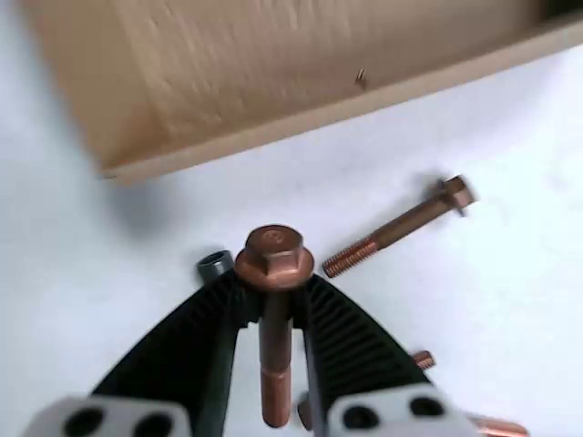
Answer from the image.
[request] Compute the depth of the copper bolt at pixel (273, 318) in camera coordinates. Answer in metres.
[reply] 0.124 metres.
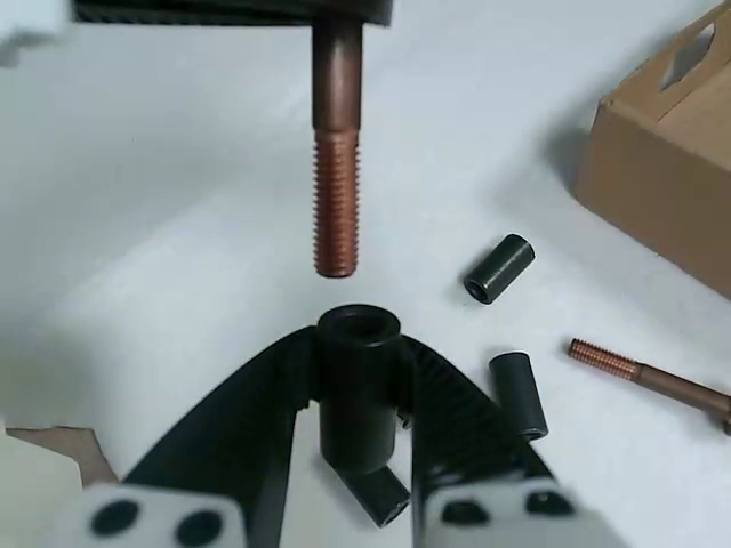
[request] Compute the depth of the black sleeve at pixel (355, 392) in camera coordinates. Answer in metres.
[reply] 0.124 metres.
